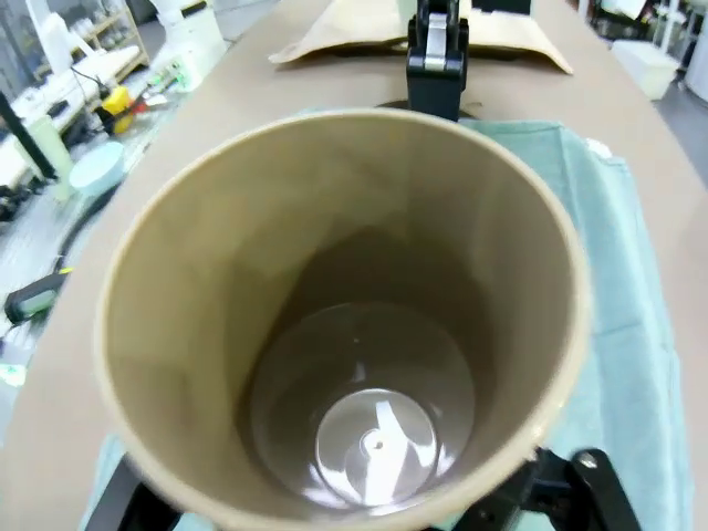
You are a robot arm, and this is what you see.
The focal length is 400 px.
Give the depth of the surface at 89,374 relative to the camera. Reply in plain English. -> The estimated depth of the surface at 89,374 from the camera is 24.4 centimeters.
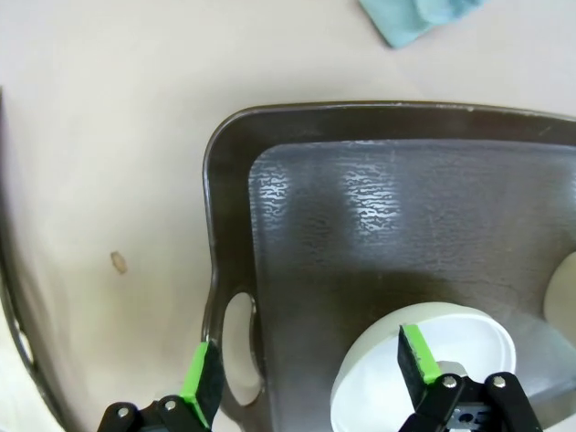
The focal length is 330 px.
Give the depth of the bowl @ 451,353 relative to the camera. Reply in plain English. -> The estimated depth of the bowl @ 451,353 from the camera is 15.7 centimeters.
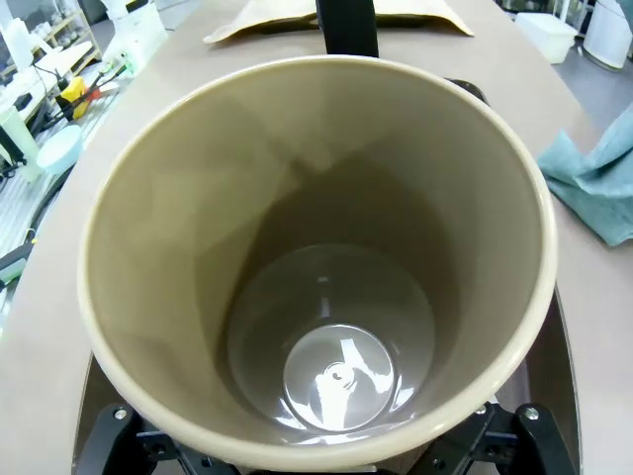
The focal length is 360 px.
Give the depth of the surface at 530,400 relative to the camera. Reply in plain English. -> The estimated depth of the surface at 530,400 from the camera is 17.1 centimeters.
